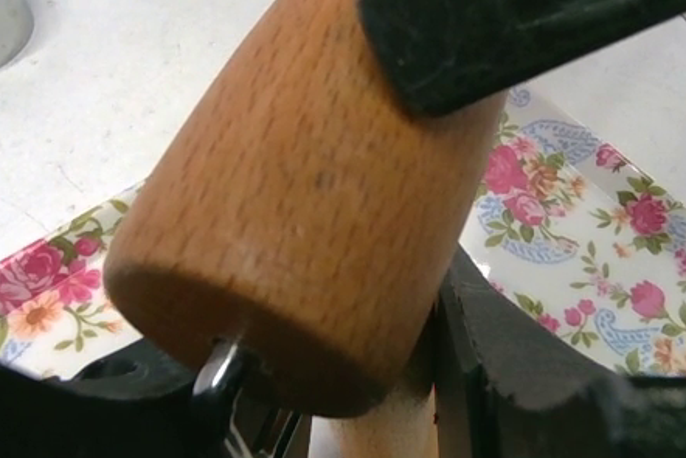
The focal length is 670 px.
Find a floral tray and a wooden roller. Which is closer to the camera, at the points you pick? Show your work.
Floral tray: at (587, 244), depth ≈ 27.4 cm
Wooden roller: at (284, 242), depth ≈ 6.4 cm
Compare the depths: 6.4 < 27.4
Closer to the camera: wooden roller
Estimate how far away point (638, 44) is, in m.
0.357
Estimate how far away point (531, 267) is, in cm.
26.4
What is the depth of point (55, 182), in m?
0.265
